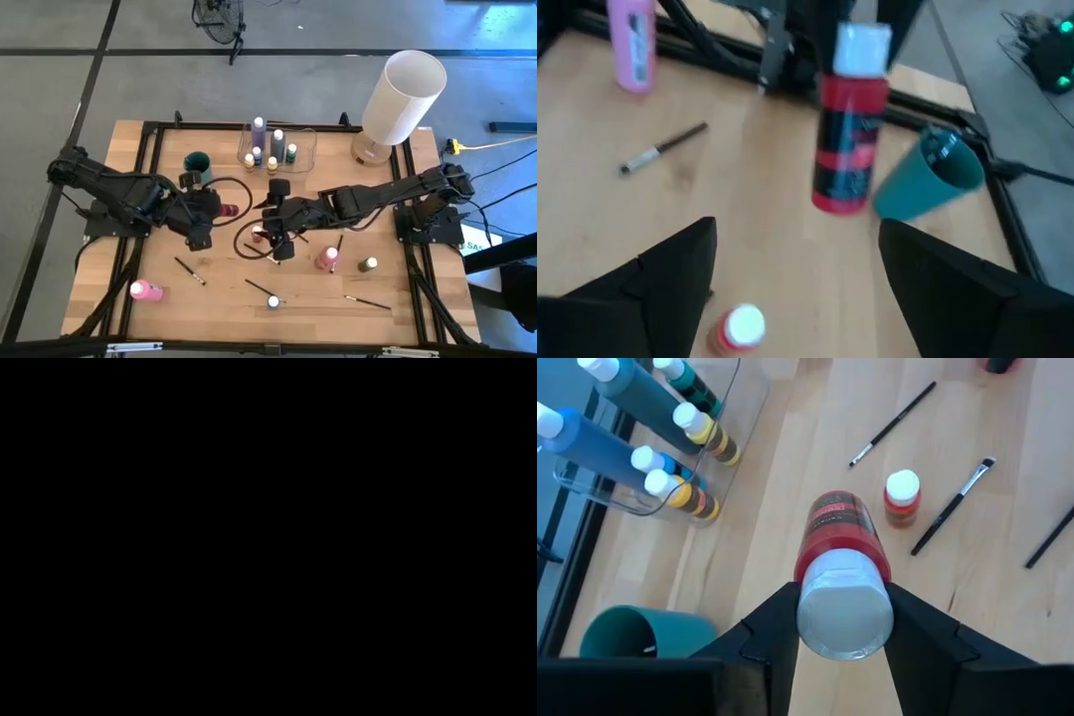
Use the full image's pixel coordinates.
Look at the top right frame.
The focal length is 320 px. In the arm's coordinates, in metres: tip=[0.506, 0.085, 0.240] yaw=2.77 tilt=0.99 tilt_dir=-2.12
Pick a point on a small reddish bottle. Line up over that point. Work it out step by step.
Small reddish bottle: pixel (734, 331)
Spot straight below the gripper: (728, 320)
Error right in the image ~ 0.004 m
Error up in the image ~ -0.006 m
Image right, in the arm's axes = (cos(yaw), sin(yaw)) = (cos(2.77), sin(2.77)) = (-0.932, 0.363)
Image up, in the arm's axes = (-sin(yaw), cos(yaw)) = (-0.363, -0.932)
Move = error right * image right + error up * image up = 0.004 * (-0.932, 0.363) + (-0.006) * (-0.363, -0.932) = (-0.002, 0.007) m
Target = tip + move = (0.506, 0.085) + (-0.002, 0.007) = (0.504, 0.092) m
Length of the move = sqrt((-0.002)**2 + 0.007**2) = 0.007 m
Lined up before the move (within 0.02 m)? 0.007 < 0.02, so yes
